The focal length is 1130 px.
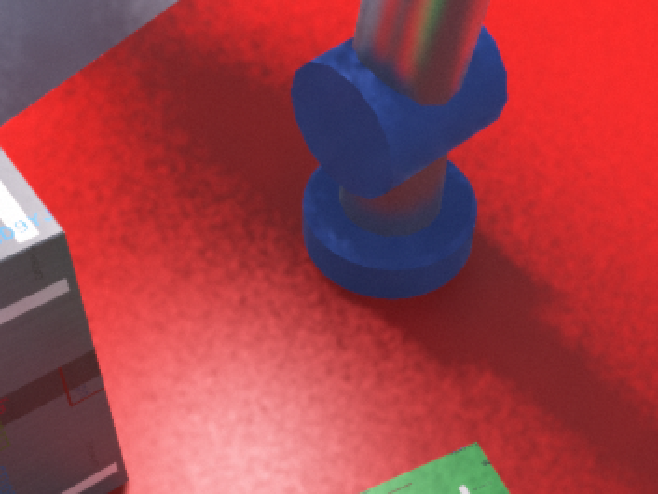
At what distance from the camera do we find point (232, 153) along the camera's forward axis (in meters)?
0.749

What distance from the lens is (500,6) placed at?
855mm

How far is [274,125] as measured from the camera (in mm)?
767

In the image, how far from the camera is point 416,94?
570mm

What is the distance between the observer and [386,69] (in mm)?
562

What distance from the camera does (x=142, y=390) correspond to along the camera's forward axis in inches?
24.80

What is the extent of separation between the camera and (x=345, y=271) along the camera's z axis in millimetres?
661

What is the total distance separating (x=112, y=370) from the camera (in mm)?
638

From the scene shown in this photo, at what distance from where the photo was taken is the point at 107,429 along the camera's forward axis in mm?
549
